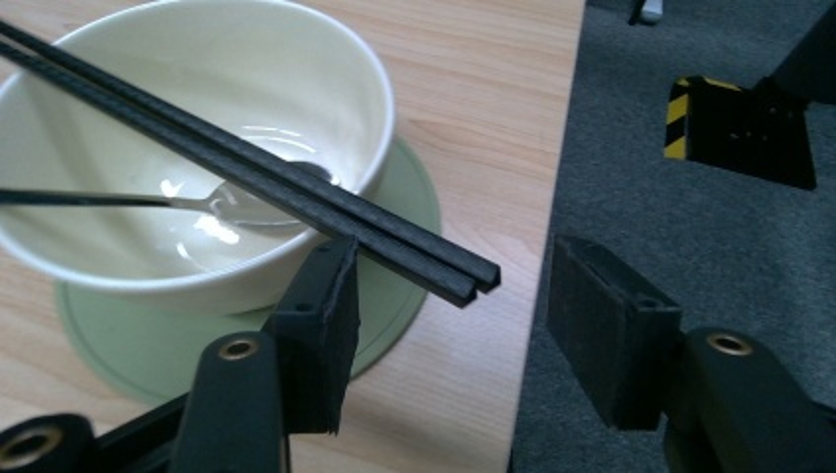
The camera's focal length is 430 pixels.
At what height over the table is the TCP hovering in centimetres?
6.8 centimetres

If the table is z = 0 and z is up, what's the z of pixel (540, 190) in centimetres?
0.0 centimetres

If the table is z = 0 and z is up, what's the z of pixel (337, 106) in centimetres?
4.2 centimetres

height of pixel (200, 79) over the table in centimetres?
4.4 centimetres

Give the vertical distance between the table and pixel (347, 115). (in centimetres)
4.1 centimetres

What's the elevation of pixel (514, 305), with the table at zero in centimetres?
0.0 centimetres

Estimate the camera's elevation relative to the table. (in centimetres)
16.7 centimetres

